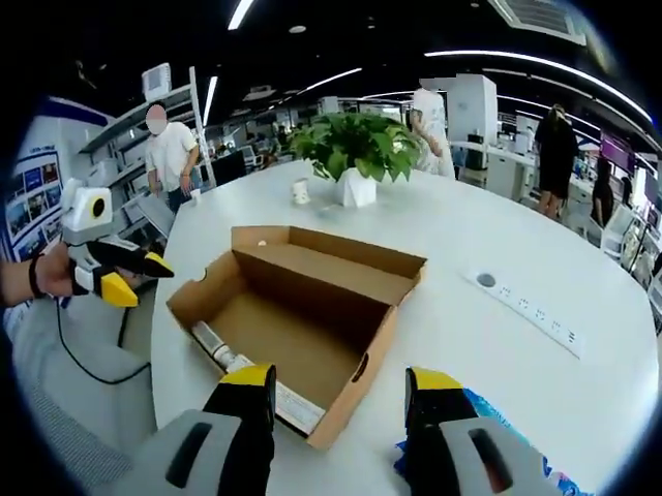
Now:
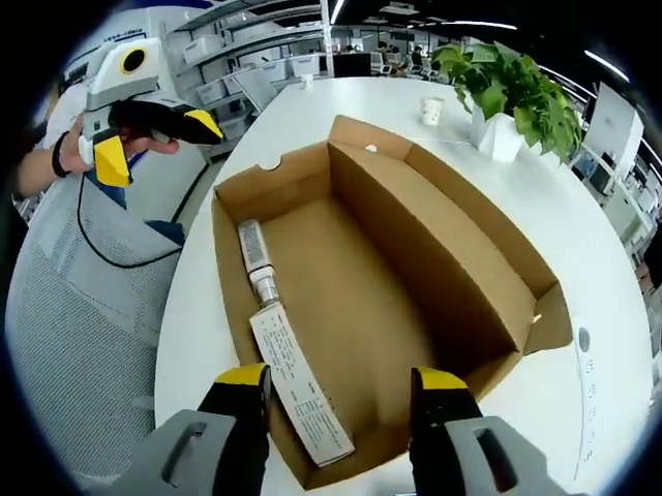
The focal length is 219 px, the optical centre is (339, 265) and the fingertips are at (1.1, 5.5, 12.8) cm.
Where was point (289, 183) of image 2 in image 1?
[217, 286]
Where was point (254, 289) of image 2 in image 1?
[220, 364]
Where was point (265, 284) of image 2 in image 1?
[226, 357]
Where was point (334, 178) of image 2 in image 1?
[246, 274]
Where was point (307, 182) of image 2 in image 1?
[230, 282]
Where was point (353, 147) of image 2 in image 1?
[250, 247]
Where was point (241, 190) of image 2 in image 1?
[185, 301]
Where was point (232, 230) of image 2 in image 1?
[188, 333]
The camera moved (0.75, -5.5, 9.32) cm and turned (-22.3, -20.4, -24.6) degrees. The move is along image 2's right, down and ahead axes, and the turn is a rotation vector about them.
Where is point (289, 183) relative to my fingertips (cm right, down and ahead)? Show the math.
Same point in image 1: (217, 286)
Lens distortion: too large to triangulate
Estimated depth ≈ 25.9 cm
Right of the camera ≈ -6.4 cm
Down from the camera ≈ -10.4 cm
From the fingertips = (right, down, depth) - fingertips = (-6.4, -10.4, 25.9) - (1.1, 5.5, 12.8) = (-7.5, -15.9, 13.1) cm
Is that point where the fingertips would close? no
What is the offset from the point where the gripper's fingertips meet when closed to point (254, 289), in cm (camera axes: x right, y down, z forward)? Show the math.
Same point in image 1: (220, 364)
Lens distortion: too large to triangulate
Estimated depth ≈ 21.0 cm
Right of the camera ≈ -8.6 cm
Down from the camera ≈ 2.5 cm
From the fingertips = (right, down, depth) - fingertips = (-8.6, 2.5, 21.0) - (1.1, 5.5, 12.8) = (-9.7, -3.0, 8.2) cm
Is that point where the fingertips would close? no
